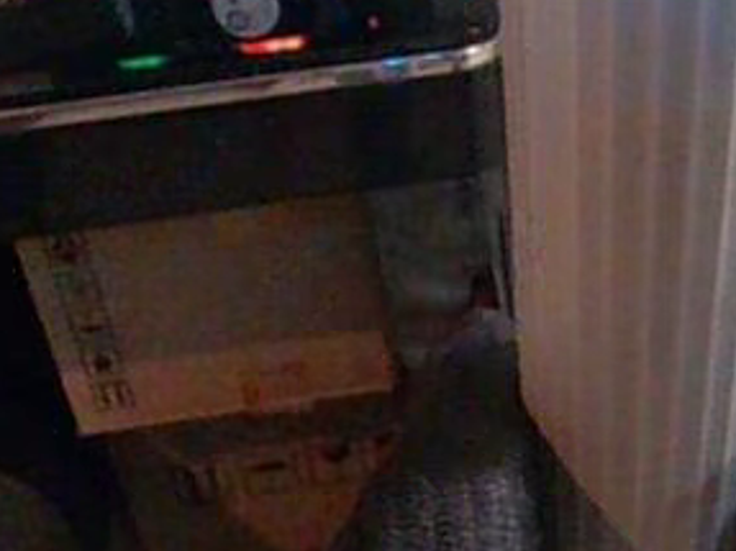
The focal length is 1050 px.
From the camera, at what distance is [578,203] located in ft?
0.216

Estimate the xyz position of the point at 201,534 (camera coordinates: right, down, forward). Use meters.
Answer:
(-0.131, 0.209, 0.875)

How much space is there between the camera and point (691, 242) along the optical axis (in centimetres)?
6.4

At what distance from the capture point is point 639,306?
67mm

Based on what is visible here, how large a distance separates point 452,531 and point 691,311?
0.021 meters

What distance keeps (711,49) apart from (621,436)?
28 millimetres

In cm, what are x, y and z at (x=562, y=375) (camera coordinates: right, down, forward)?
(1.4, 0.7, 7.2)

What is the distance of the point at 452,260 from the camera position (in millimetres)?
562

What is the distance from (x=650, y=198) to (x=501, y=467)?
0.023 meters

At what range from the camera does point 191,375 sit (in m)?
0.720

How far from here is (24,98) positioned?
1.765 feet

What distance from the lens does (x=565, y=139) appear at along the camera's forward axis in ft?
0.212

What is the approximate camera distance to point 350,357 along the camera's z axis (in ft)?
2.336

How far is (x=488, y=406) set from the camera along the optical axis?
80 millimetres

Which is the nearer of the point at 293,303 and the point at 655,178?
the point at 655,178

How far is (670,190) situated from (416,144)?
47.0 cm

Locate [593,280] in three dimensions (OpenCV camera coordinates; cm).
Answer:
(1.5, 0.0, 6.7)
